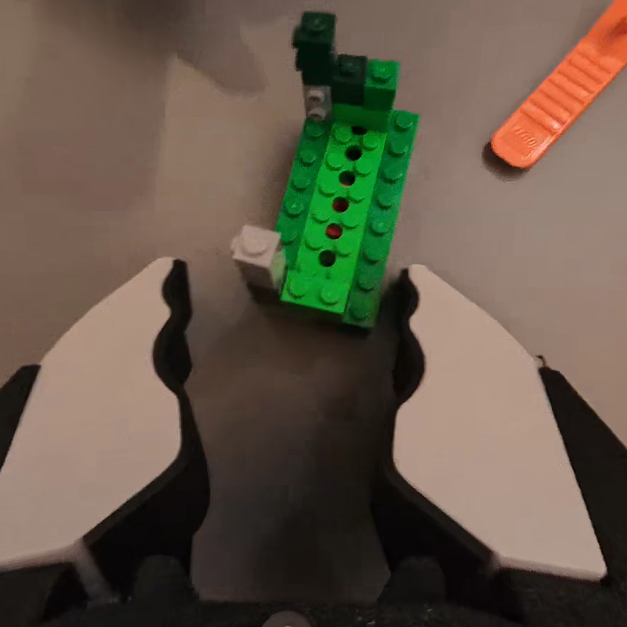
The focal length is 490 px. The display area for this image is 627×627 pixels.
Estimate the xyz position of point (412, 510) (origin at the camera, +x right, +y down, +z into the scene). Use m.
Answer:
(0.013, 0.027, 0.070)

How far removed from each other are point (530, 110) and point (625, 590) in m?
0.134

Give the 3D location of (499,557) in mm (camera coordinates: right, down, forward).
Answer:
(23, 30, 63)

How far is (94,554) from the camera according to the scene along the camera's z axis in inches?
2.40

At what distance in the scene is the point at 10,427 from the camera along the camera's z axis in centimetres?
7.6

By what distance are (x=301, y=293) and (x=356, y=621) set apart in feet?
0.253

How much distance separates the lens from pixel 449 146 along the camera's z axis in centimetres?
15.7

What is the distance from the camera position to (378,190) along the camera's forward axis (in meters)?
0.132

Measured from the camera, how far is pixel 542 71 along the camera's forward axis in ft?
0.526

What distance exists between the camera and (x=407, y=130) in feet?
0.445

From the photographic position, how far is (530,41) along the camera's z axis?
0.163m

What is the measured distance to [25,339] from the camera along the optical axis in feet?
0.490

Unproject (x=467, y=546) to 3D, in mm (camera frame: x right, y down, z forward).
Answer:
(19, 30, 65)

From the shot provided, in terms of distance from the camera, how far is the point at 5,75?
0.168m

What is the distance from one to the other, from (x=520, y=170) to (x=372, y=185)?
54 millimetres
